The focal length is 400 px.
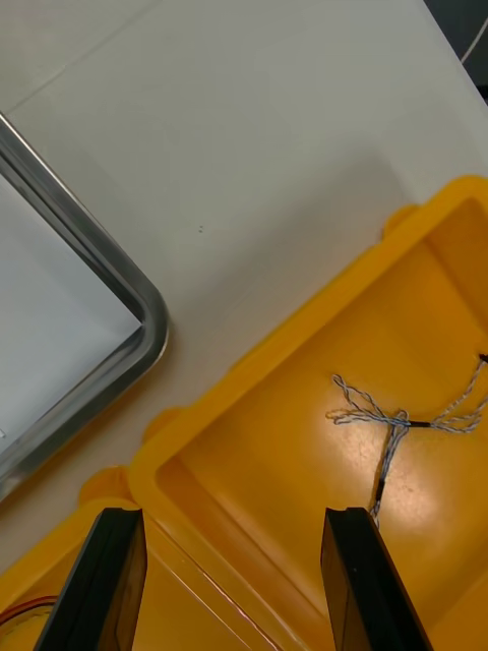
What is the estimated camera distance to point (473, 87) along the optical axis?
0.340 metres

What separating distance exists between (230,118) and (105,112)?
0.090 m

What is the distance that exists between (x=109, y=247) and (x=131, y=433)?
0.136 meters

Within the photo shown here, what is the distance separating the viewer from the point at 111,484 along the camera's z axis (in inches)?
11.43

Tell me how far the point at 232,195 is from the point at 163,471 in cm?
20.0

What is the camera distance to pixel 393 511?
1.129ft

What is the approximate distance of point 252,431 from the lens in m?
0.313

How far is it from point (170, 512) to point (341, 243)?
0.759 ft

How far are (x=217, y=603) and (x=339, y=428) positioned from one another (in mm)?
154

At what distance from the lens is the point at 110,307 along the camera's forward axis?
285mm

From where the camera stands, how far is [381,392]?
33.5cm

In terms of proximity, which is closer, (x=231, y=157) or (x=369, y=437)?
(x=231, y=157)

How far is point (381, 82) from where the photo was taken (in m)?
0.321

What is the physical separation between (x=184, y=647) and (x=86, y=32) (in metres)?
0.461

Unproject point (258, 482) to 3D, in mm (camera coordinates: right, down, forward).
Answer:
(18, 125, 317)

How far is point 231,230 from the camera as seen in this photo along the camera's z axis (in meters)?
0.303

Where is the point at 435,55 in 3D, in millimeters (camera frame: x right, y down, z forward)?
(167, -225, 331)

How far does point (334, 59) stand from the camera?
31.2cm

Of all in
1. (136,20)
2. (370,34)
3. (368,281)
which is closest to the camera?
(368,281)

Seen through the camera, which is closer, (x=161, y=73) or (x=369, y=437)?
(x=161, y=73)

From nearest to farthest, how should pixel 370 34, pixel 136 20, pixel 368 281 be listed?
pixel 368 281
pixel 136 20
pixel 370 34

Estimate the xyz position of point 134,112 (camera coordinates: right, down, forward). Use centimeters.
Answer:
(-7.2, -15.2, 28.4)
